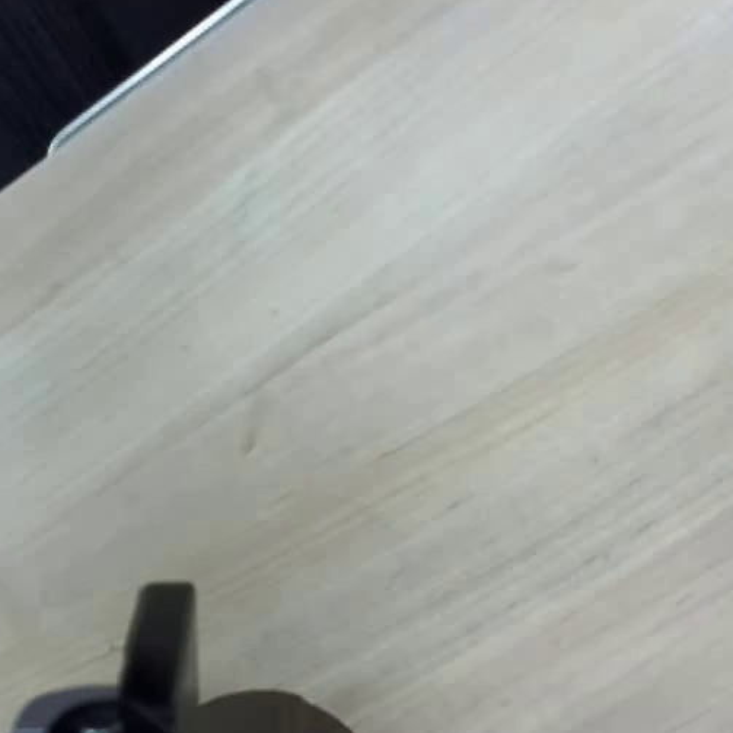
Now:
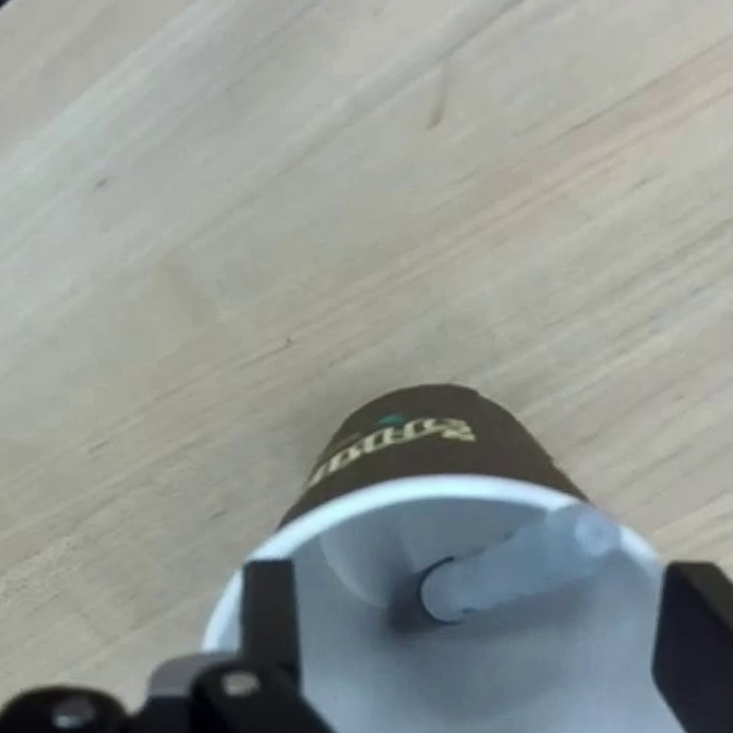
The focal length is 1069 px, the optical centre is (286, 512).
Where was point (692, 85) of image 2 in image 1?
[496, 418]
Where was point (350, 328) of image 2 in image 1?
hidden
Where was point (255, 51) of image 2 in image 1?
[69, 379]
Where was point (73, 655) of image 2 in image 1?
out of view
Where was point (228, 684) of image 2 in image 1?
on the gripper
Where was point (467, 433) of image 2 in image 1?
out of view
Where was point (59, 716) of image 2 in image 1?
on the gripper
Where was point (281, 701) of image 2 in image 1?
on the gripper
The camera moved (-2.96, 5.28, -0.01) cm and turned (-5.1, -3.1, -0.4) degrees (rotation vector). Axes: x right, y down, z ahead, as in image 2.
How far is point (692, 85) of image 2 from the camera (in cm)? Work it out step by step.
Same point in image 1: (496, 418)
Lens distortion: small
With the camera's turn undone = (496, 418) rotated by (5.1, 3.1, 0.4) degrees = (561, 321)
Parallax in y = 321 − 85 = 236 px
Pixels from centre = 321 − 512 = -191 px
Depth = (focal length × move down − pixels from centre × move ahead) / parallax = (1069 × 5.28 − (-191) × (-0.01)) / 236 = (5644.32 − 1.91) / 236 = 5642.41 / 236 = 23.9 cm
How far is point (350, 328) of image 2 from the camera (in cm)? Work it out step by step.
Same point in image 1: hidden, so can't triangulate
Depth by eye ≈ 26.5 cm
